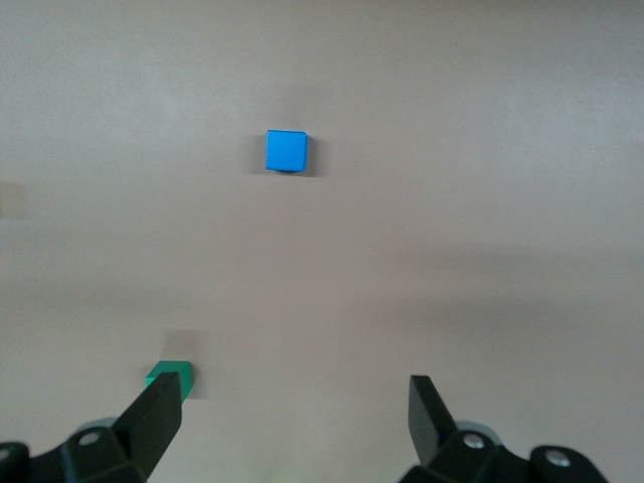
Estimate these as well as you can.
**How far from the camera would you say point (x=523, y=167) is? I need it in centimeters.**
54.1

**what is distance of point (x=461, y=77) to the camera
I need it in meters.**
0.517

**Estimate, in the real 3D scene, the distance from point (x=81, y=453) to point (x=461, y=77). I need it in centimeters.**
55.6

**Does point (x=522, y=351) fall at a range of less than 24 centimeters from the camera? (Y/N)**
N

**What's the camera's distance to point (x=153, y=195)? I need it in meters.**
0.553

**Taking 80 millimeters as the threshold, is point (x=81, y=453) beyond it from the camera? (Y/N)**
Y

